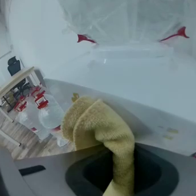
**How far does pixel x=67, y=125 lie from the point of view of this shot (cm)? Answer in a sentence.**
The estimated depth of pixel x=67, y=125 from the camera is 10.2cm.

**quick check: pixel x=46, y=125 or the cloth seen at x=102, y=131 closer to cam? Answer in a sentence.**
Between pixel x=46, y=125 and the cloth seen at x=102, y=131, the one more in the foreground is the cloth seen at x=102, y=131.

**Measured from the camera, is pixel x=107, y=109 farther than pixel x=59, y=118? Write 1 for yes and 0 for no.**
0

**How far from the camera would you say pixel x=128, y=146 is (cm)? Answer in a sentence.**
Pixel x=128, y=146 lies at roughly 7.5cm from the camera.

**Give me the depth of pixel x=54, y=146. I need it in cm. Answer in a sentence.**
Relative to the camera, pixel x=54, y=146 sits at a depth of 95.8cm.

